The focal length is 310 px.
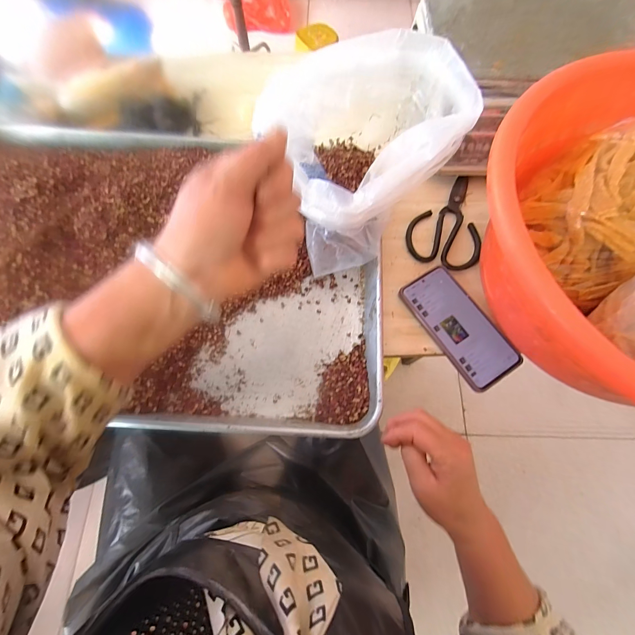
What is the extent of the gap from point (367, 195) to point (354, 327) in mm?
166

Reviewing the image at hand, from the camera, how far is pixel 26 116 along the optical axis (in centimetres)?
48.8

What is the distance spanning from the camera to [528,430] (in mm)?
1078

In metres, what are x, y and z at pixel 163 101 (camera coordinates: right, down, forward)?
(-0.254, -0.355, 0.509)

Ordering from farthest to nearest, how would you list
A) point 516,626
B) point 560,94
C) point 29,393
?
1. point 560,94
2. point 516,626
3. point 29,393

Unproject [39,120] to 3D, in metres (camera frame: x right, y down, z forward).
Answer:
(-0.438, -0.310, 0.489)

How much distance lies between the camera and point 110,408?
228 millimetres

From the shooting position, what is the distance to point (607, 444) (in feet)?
3.470

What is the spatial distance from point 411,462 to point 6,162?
0.614m

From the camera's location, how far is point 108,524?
463 millimetres

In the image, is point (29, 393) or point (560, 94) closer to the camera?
point (29, 393)

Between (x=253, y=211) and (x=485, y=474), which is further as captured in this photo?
(x=485, y=474)

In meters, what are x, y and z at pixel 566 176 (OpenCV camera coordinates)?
(0.282, -0.159, 0.351)

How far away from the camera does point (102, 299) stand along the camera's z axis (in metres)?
0.202

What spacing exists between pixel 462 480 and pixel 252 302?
0.311 meters

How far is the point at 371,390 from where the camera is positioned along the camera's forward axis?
36.2cm

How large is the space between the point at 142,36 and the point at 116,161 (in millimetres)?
2284

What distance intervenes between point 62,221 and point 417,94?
18.36 inches

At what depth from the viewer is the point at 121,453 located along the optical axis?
48.8 cm

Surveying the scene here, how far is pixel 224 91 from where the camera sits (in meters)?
0.577

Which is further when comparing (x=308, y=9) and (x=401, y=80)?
(x=308, y=9)

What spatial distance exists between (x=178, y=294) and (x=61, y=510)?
8.35 inches

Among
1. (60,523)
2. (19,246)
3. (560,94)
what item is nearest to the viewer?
(60,523)
